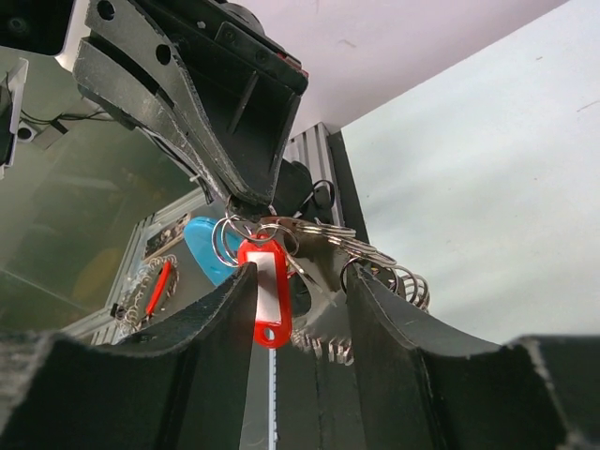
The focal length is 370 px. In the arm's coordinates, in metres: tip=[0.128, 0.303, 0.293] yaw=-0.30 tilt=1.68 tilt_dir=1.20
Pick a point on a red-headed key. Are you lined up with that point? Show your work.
Red-headed key: at (263, 292)
Spot straight below the gripper: (466, 445)
Error right in the picture: about -0.014 m
Error up in the picture: about -0.010 m (as if seen from straight overhead; perspective puts the point's pixel above the landing spot)
Picture right, in the arm's axes = (cos(yaw), sin(yaw)) = (cos(-0.30), sin(-0.30)) = (0.955, -0.296)
Picture up, in the arm's axes = (-sin(yaw), cos(yaw)) = (0.296, 0.955)
Move = error right * picture right + error up * picture up = -0.014 * (0.955, -0.296) + (-0.010) * (0.296, 0.955) = (-0.016, -0.005) m
New position = tip + move = (0.128, 0.303) + (-0.016, -0.005) = (0.112, 0.298) m
Length of the move = sqrt((-0.016)^2 + (-0.005)^2) = 0.017 m
Lined up (within 0.02 m)? 0.017 < 0.02, so yes
